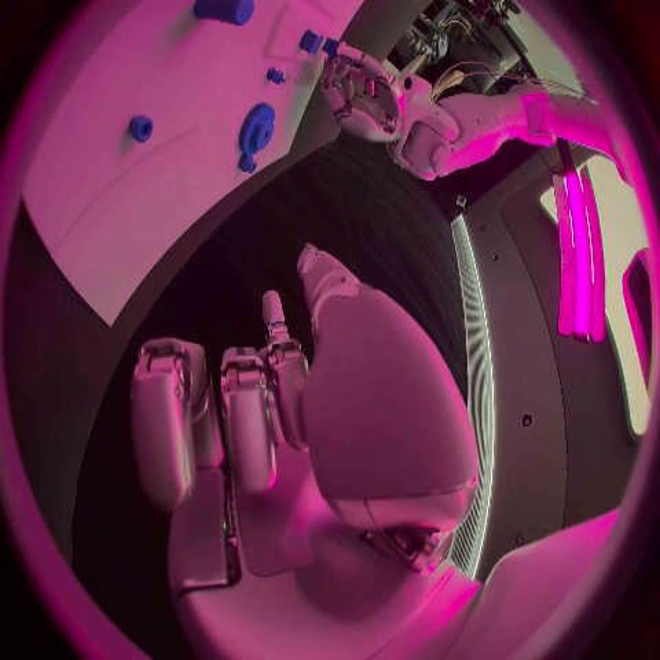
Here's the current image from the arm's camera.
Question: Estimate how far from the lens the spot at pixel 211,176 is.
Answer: About 169 mm.

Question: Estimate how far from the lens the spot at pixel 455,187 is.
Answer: About 2031 mm.

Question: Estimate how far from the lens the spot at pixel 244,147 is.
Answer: About 176 mm.

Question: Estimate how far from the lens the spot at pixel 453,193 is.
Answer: About 2084 mm.

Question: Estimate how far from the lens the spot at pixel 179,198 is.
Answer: About 140 mm.

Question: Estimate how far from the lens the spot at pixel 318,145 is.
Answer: About 475 mm.

